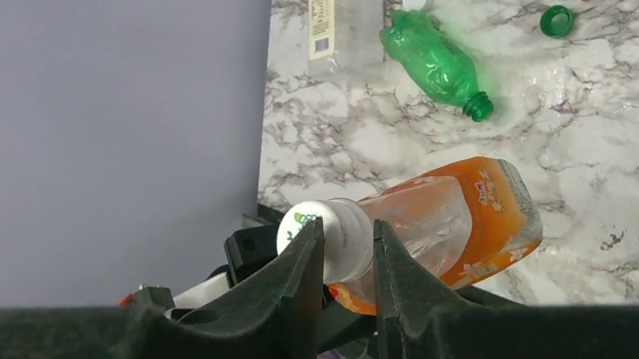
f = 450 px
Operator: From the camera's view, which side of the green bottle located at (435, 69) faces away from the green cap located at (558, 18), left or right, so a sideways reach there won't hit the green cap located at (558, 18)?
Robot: left
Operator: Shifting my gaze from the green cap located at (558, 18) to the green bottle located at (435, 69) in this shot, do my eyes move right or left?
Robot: left
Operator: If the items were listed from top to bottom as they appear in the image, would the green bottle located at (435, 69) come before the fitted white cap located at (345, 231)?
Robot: yes
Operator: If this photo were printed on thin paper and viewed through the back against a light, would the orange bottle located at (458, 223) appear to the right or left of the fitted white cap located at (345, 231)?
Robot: left
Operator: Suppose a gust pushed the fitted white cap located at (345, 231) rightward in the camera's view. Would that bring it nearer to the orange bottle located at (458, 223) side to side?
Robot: yes
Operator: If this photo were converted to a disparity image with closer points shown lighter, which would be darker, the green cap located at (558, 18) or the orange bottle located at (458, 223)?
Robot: the green cap
